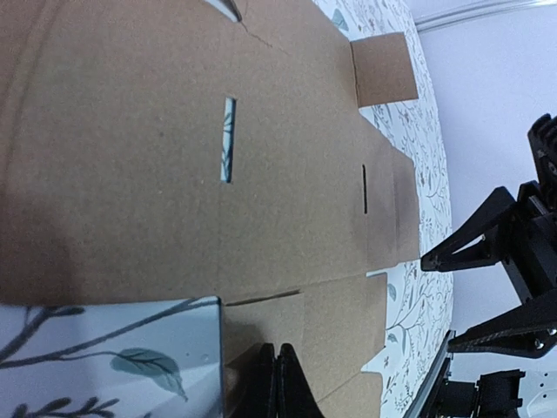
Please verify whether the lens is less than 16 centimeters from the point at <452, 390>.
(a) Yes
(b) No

(b)

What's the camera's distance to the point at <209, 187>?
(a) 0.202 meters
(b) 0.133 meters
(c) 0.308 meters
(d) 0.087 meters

(d)

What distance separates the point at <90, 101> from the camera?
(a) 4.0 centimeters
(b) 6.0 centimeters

(b)

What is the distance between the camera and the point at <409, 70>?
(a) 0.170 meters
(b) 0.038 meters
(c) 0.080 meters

(a)

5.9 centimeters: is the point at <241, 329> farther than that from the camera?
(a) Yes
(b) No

(a)

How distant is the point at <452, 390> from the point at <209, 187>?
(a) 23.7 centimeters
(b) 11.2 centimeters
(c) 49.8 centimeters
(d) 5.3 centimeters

(c)

